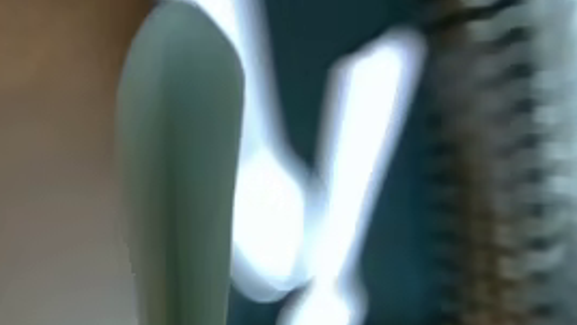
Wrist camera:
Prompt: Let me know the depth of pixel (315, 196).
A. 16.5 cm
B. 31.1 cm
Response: B

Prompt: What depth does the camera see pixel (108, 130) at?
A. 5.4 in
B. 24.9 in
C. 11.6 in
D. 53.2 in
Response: C

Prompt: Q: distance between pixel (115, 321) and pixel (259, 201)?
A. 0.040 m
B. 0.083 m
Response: B

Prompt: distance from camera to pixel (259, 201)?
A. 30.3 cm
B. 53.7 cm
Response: A

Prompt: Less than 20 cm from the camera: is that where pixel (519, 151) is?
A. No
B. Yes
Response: A

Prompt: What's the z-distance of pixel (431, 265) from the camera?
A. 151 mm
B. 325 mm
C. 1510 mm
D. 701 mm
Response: B

